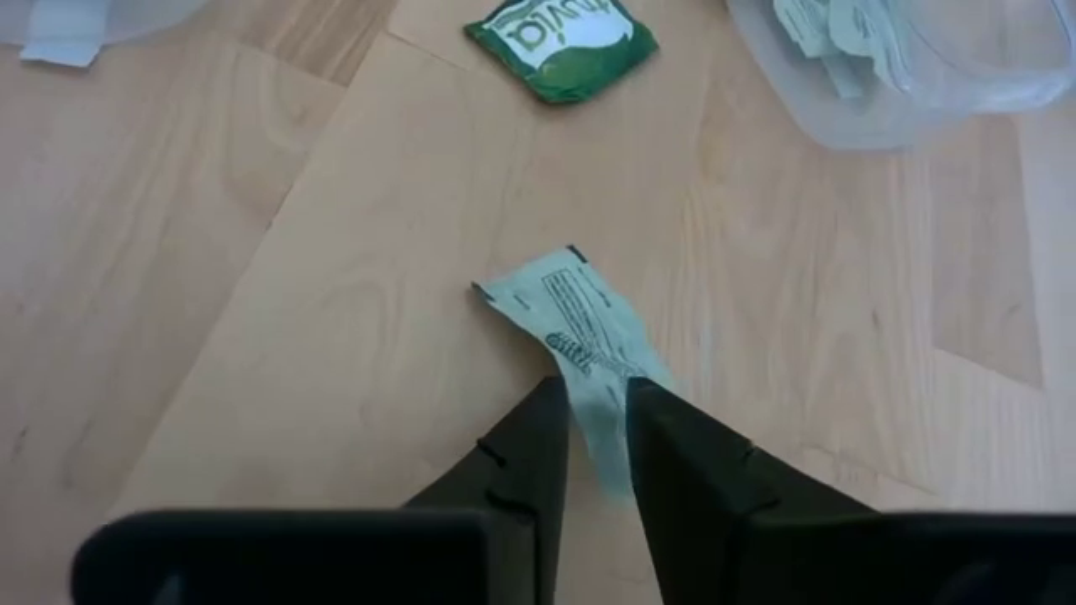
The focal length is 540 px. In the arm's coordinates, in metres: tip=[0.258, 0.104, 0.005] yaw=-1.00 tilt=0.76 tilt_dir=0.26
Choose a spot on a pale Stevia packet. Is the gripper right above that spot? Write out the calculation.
Pale Stevia packet: at (570, 311)
Where the gripper would land: (583, 402)
Gap right in the picture ≈ -0.002 m
Gap up in the picture ≈ 0.020 m
Picture right, in the arm's axes = (cos(yaw), sin(yaw)) = (cos(-1.00), sin(-1.00)) = (0.540, -0.841)
Picture up, in the arm's axes = (-sin(yaw), cos(yaw)) = (0.841, 0.540)
Move = gap right × picture right + gap up × picture up = -0.002 × (0.540, -0.841) + 0.020 × (0.841, 0.540) = (0.016, 0.012) m
Goal = tip + move = (0.258, 0.104) + (0.016, 0.012) = (0.274, 0.116) m
Distance to move = √(0.016² + 0.012²) = 0.02000 m
Lined up (within 0.02 m)? 0.02000 ≥ 0.02, so no
